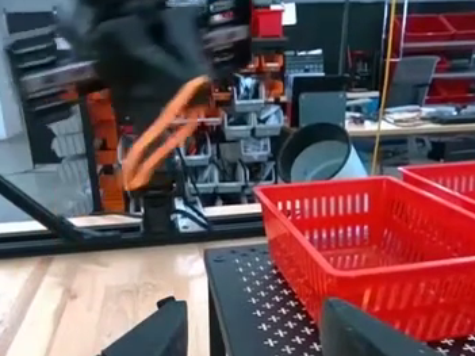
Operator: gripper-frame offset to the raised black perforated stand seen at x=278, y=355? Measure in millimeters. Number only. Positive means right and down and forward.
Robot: [26, 85, 104]
